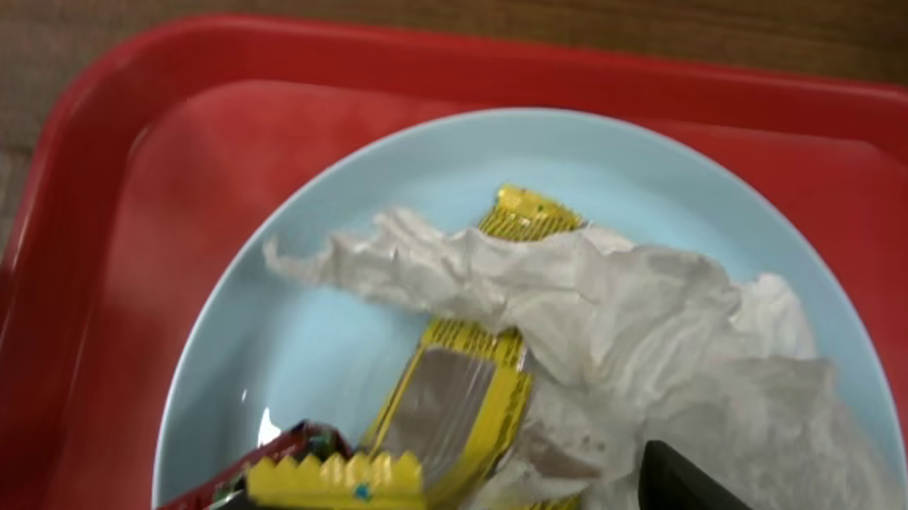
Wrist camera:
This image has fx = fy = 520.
[request] Which way, left or right, should the light blue plate @ (295, 355) be pushed, as seen from the camera, to bring it to the middle of the picture?
[reply] right
[request] In normalised coordinates running from -1 at the left edge to +1 at the right edge, is the light blue plate @ (295, 355)'s horizontal coordinate negative or positive?
[reply] negative
